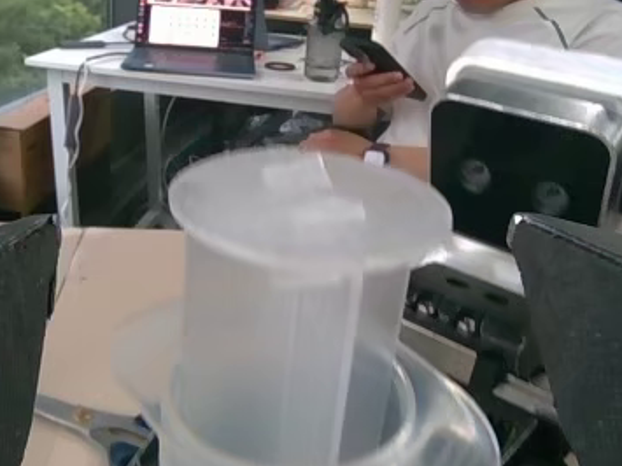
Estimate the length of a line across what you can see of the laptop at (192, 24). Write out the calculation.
Physical span ≈ 25.6 cm
Endpoints: (138, 21), (255, 28)
Span in pixels = √((255 − 138)² + (28 − 21)²) = 117 px
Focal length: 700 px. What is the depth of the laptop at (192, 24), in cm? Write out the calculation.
Distance = focal length × physical span ÷ span in pixels = 700 × 25.6 ÷ 117 = 153.2 cm
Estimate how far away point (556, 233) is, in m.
0.092
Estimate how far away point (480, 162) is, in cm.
15.7
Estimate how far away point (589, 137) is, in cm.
14.0
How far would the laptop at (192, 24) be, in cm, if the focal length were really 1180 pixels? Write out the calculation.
Distance = focal length × physical span ÷ span in pixels = 1180 × 25.6 ÷ 117 = 258.2 cm
